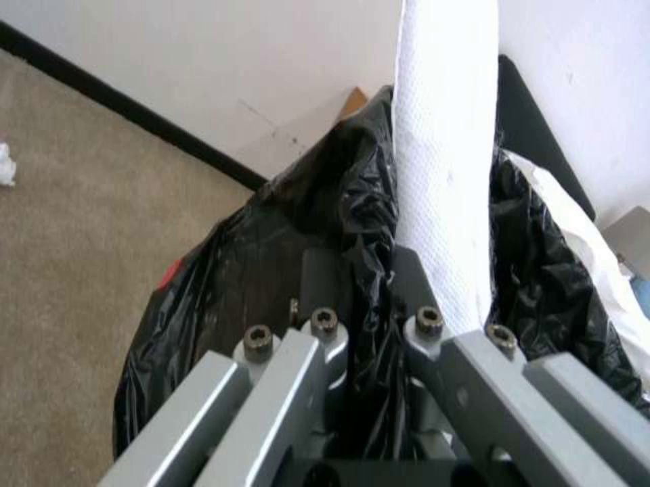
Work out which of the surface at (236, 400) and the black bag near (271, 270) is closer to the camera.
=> the surface at (236, 400)
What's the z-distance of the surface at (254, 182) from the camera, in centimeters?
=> 105.8 cm
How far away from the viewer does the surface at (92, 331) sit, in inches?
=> 20.4 in
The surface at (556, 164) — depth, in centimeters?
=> 150.2 cm
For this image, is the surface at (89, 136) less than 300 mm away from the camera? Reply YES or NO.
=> NO
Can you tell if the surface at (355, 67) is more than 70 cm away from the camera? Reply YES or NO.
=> YES
